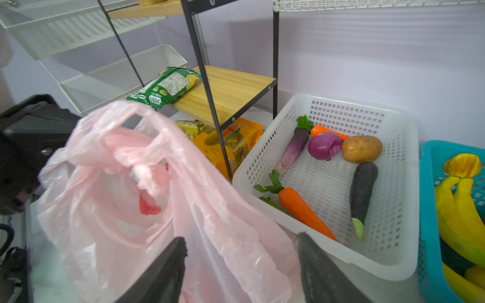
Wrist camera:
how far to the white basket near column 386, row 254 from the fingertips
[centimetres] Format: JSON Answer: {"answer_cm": 25.3}
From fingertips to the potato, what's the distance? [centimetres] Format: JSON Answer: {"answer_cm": 39.0}
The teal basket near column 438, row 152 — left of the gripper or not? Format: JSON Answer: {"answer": false}
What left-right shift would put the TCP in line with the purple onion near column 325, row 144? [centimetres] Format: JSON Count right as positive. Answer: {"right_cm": 20.3}
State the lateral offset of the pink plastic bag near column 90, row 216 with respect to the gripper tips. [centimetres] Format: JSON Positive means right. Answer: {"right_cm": -12.3}
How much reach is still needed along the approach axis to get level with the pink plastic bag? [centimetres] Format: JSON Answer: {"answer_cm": 4.2}
